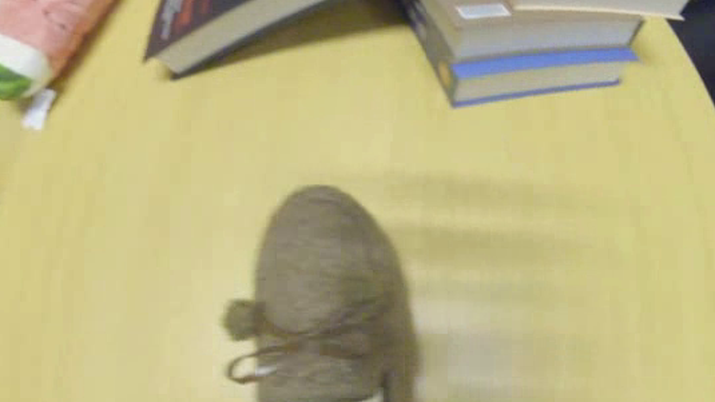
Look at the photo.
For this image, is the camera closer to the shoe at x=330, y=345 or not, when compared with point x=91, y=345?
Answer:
yes
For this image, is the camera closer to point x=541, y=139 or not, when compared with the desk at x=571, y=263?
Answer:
no
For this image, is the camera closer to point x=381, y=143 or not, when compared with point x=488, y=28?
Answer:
no
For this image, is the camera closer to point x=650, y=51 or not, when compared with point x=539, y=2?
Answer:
no
